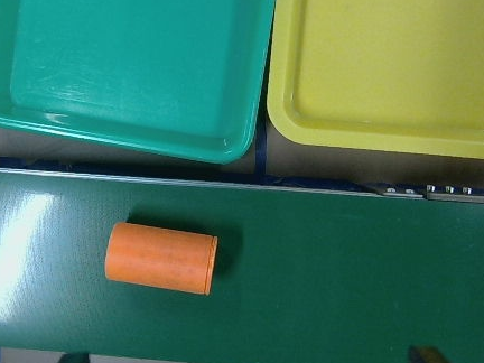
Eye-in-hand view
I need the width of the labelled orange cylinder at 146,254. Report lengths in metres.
0.046 m
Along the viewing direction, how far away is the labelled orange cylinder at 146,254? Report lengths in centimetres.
40.2 cm
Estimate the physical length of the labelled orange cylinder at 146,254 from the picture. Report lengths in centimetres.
8.2 cm
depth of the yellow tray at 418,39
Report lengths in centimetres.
46.0 cm
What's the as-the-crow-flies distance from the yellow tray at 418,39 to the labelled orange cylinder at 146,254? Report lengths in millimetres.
301 mm
